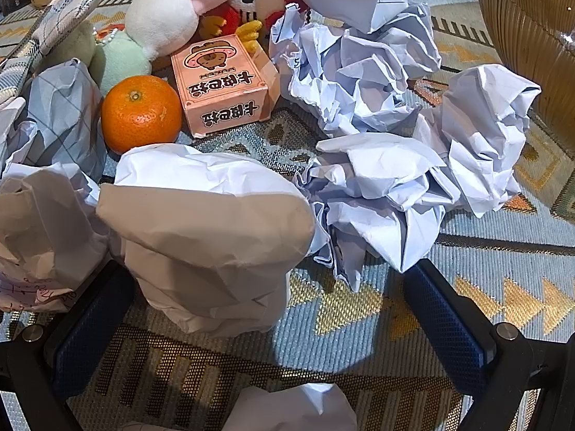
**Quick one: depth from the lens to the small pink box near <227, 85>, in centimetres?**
14.3

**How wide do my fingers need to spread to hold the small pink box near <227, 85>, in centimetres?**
4.7

